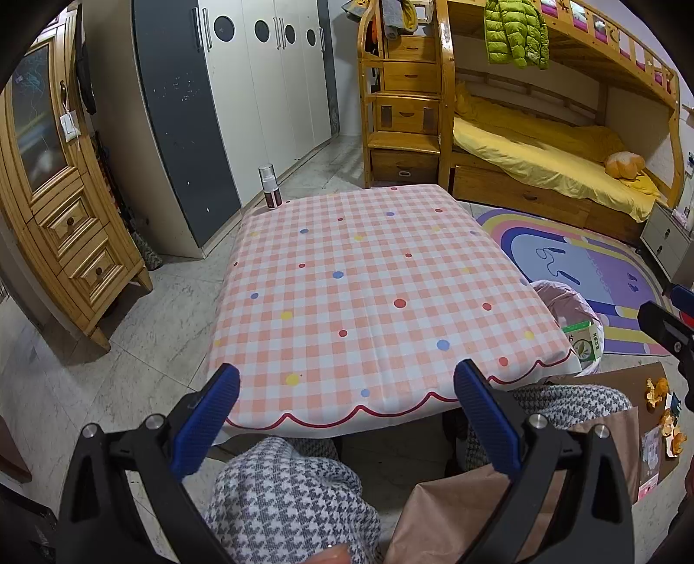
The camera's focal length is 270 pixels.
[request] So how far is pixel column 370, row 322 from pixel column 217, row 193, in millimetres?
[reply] around 1174 millimetres
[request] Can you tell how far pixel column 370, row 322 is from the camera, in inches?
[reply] around 12 inches
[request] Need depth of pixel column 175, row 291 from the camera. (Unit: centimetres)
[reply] around 102 centimetres
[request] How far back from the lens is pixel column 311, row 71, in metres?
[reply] around 1.61 metres
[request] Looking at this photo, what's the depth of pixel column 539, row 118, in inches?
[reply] around 64 inches
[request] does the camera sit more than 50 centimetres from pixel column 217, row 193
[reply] yes
